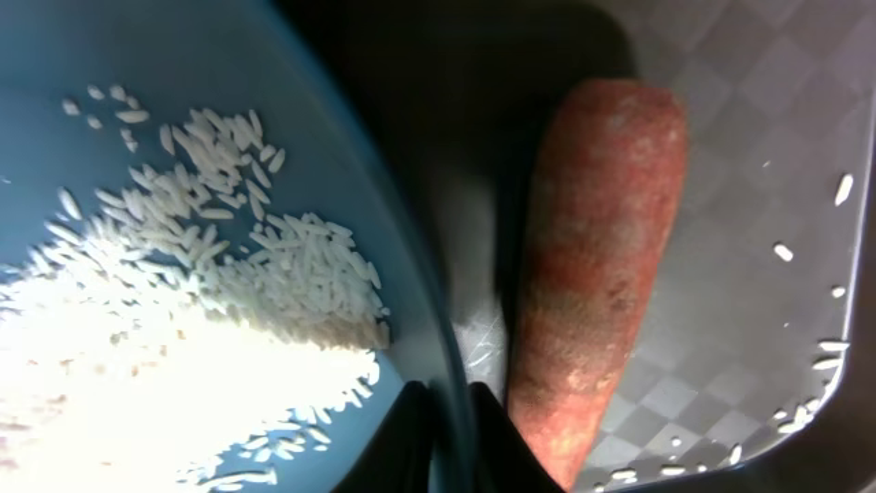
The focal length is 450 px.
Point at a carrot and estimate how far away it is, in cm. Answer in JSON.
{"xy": [612, 156], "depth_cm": 7.0}
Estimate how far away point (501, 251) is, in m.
0.102
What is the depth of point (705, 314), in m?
0.110
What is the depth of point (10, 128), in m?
0.085
